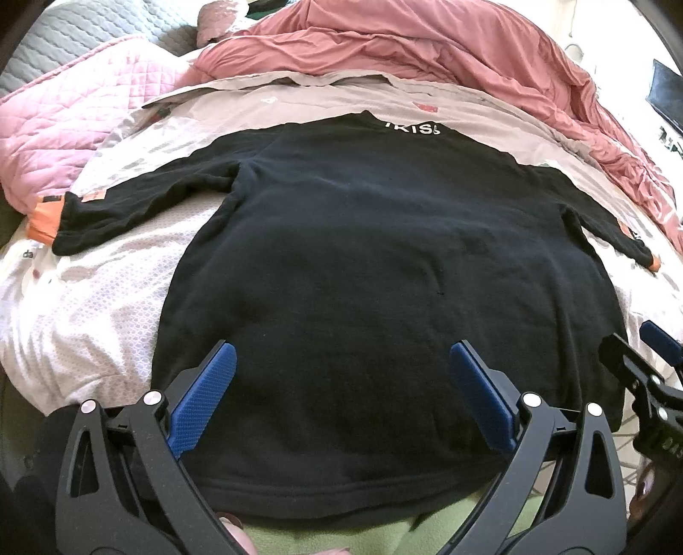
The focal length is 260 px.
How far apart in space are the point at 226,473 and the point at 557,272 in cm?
30.0

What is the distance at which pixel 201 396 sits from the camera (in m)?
0.078

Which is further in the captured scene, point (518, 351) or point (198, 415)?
point (518, 351)

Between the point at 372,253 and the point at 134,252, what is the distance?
208mm

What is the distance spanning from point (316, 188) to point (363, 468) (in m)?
0.222

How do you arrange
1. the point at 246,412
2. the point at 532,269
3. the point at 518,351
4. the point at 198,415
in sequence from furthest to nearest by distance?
the point at 532,269 > the point at 518,351 > the point at 246,412 > the point at 198,415

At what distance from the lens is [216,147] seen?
294 mm

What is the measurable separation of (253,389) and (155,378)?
0.064m

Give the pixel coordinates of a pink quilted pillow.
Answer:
[64, 132]

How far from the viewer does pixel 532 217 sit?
0.242 meters

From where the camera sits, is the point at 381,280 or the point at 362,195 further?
the point at 362,195

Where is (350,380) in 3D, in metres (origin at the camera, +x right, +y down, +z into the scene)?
(0.005, 0.059, 0.136)

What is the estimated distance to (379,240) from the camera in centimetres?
19.5

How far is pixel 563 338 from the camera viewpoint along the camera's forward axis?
150mm

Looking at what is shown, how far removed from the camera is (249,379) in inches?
5.15

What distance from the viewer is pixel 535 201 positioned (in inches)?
10.29

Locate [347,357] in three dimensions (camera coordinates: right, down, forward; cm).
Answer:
(0.4, 4.8, 14.3)

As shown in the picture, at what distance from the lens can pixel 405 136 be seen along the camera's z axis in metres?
0.332
